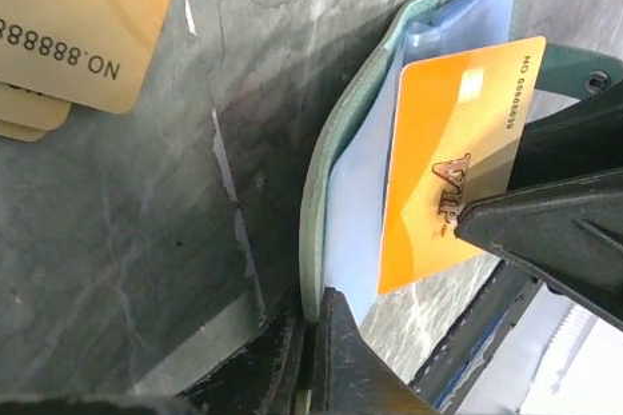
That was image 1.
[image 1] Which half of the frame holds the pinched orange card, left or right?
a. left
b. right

b. right

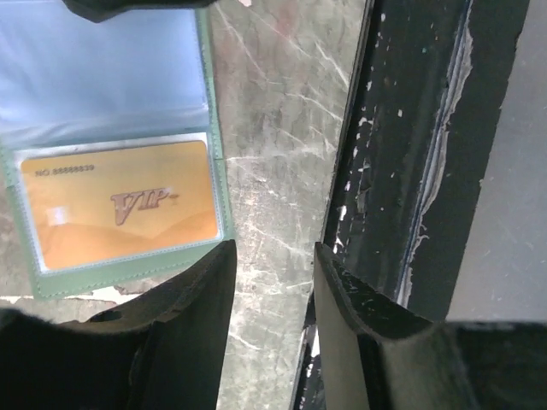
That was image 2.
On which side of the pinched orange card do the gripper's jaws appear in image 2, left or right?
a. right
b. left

a. right

